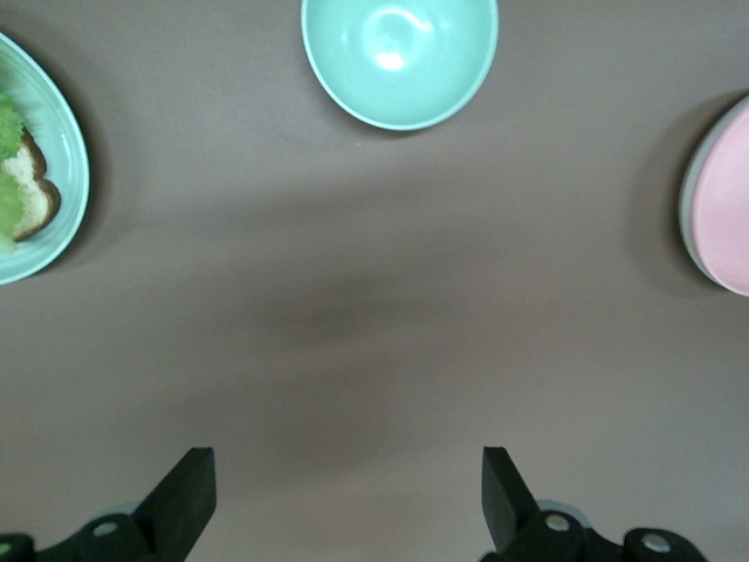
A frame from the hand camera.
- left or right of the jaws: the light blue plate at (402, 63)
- right
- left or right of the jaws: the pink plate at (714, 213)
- right
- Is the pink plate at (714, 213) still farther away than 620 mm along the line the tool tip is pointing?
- no
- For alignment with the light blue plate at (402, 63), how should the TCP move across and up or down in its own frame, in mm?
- right 29 mm, up 218 mm
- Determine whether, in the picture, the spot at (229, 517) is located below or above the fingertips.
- below
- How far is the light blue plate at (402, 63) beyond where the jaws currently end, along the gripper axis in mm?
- around 207 mm
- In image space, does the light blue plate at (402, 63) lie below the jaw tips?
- no
